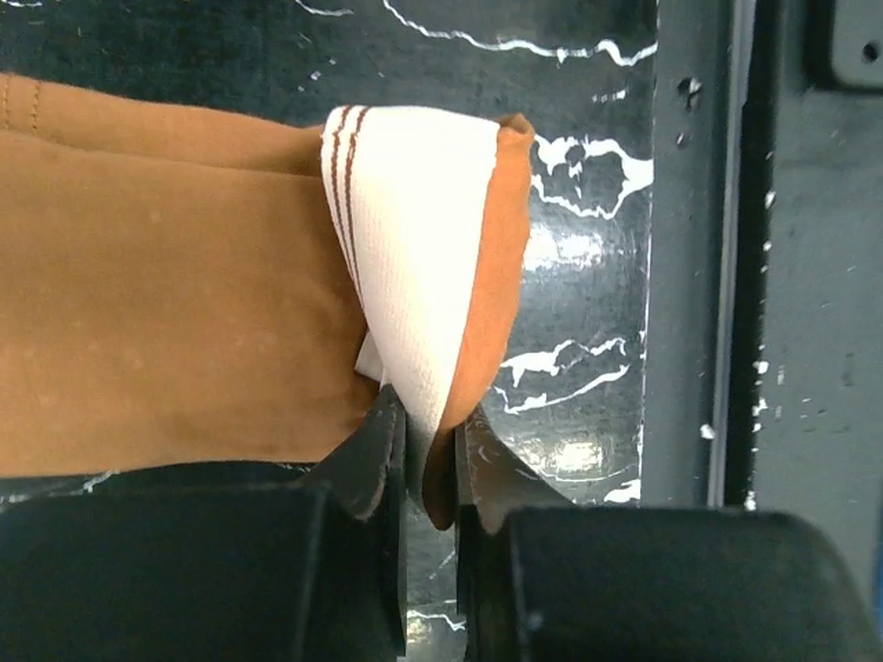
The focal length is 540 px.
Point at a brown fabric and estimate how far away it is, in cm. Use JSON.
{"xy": [182, 323], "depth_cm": 13.0}
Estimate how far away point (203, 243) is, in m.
0.128
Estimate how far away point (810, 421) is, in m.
0.191
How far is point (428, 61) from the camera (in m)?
0.153
